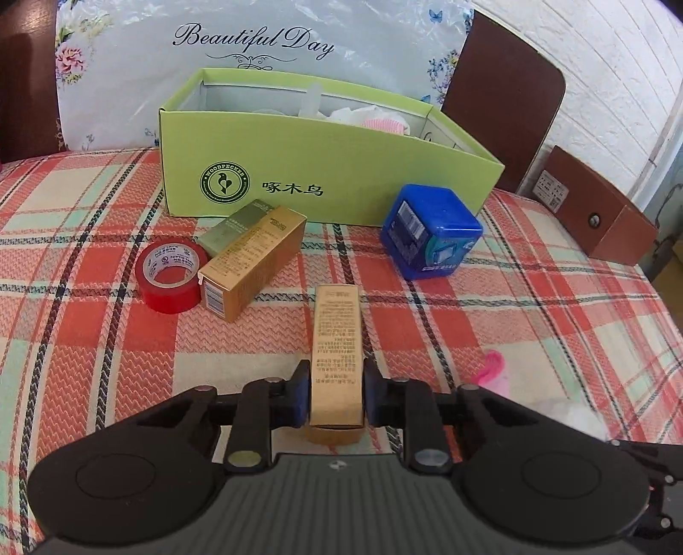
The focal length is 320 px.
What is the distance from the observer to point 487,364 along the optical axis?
200 millimetres

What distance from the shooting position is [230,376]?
15.4cm

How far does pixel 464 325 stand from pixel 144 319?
0.712 ft

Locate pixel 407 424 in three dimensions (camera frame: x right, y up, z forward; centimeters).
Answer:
(1.8, -3.5, 7.5)

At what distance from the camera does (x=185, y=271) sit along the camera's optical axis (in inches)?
7.24

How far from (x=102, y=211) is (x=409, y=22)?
35.9 cm

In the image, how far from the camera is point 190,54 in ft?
0.771

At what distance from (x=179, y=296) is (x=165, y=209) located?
100 mm

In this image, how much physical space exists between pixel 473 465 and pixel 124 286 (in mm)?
203

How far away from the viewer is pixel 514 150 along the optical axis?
40.1cm

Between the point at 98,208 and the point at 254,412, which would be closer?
the point at 254,412

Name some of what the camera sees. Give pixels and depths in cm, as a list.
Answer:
- green box (325,171): 21.5 cm
- gold carton (337,346): 13.5 cm
- plaid cloth (107,342): 14.3 cm

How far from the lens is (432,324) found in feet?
0.703

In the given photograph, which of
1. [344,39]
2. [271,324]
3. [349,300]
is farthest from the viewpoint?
[344,39]

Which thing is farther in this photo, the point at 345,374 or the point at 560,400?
the point at 560,400

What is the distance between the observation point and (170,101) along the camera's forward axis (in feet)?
0.546

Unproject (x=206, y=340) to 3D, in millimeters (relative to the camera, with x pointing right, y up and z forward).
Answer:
(-72, -29, 164)

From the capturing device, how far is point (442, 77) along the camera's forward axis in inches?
12.09
